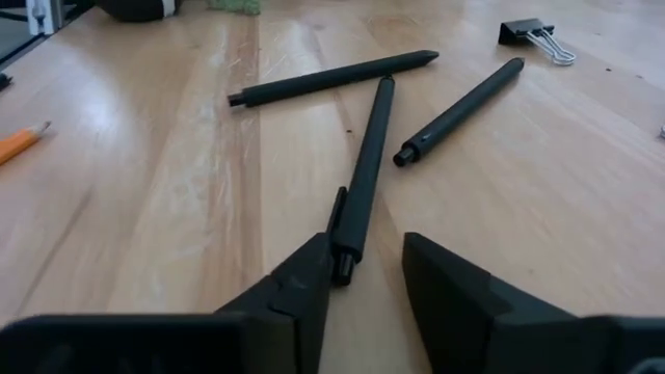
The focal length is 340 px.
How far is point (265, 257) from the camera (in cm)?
11.4
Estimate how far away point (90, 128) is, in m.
0.173
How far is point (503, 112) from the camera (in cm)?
17.3
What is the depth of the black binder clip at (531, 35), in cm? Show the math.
Physical span ~ 4.2 cm
Edges: (501, 25), (561, 46)
Span in the image = sqrt((561 - 501)**2 + (46 - 25)**2) = 64 px
Depth = focal length * physical span / span in the image = 340 * 4.2 / 64 = 22.3 cm
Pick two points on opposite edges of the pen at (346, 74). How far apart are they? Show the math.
Physical span ~ 13.4 cm
Edges: (228, 102), (438, 53)
Span in the image = sqrt((438 - 228)**2 + (102 - 53)**2) = 216 px
